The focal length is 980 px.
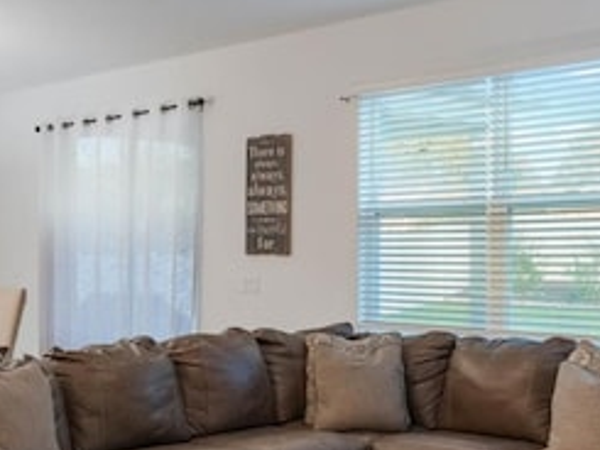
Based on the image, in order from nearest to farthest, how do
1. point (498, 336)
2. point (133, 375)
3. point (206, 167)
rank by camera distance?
1. point (133, 375)
2. point (498, 336)
3. point (206, 167)

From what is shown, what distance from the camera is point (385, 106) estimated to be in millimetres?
5538

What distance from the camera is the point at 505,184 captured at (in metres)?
5.09

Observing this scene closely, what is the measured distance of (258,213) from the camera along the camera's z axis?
19.8 feet

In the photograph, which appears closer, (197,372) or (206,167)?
(197,372)

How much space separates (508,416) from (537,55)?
1.77 meters

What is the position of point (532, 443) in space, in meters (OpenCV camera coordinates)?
(0.99, 0.95, 4.34)

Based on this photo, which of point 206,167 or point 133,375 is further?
point 206,167

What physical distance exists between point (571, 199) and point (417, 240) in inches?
34.8

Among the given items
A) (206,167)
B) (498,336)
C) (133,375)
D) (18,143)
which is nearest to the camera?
(133,375)

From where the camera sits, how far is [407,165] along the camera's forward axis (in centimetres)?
545

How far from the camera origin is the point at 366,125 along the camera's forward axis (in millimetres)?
5610

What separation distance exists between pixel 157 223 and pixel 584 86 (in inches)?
116

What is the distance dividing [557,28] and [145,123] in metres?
2.95

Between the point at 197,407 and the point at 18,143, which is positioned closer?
the point at 197,407

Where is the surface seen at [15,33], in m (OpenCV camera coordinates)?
(-1.73, -1.17, 5.81)

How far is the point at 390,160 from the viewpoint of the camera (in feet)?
18.1

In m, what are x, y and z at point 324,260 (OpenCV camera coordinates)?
(0.13, 0.21, 5.75)

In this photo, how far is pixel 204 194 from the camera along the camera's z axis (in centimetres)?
635

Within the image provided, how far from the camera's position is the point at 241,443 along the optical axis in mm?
4156

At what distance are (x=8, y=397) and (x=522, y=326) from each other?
2.69m

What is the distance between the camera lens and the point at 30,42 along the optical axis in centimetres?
610

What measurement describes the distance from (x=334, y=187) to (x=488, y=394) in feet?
5.54
